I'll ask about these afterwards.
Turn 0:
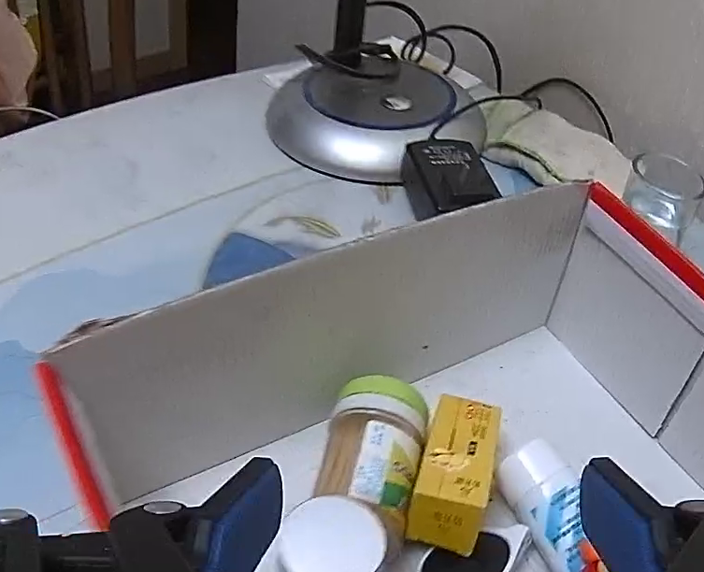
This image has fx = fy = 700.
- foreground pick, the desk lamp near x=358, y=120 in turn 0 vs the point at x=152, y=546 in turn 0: The point at x=152, y=546 in turn 0
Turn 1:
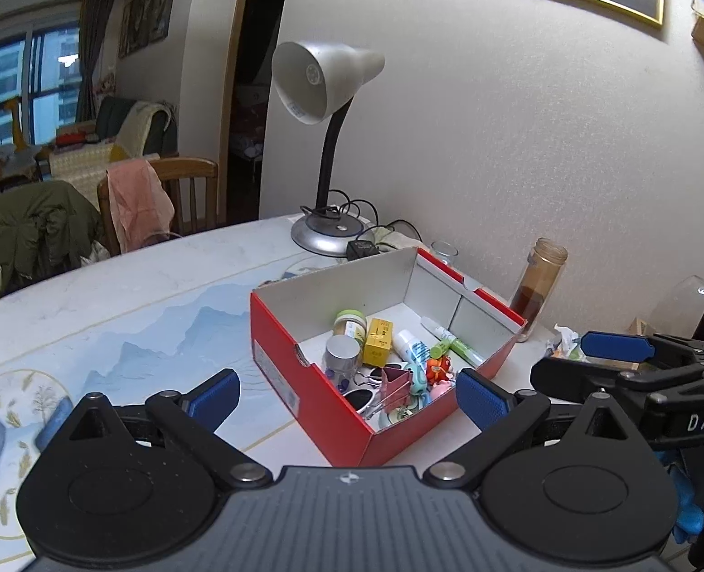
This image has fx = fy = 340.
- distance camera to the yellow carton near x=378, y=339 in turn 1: 0.43 meters
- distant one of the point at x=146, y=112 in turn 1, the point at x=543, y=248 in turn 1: The point at x=146, y=112 in turn 1
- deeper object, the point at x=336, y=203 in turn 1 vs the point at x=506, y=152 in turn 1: The point at x=336, y=203 in turn 1
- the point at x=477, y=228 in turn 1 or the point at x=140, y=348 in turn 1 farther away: The point at x=477, y=228 in turn 1
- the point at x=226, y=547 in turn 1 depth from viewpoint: 0.04 meters
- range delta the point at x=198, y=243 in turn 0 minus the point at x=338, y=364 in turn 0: 0.12 meters
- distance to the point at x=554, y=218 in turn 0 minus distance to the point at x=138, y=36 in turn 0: -1.72 meters
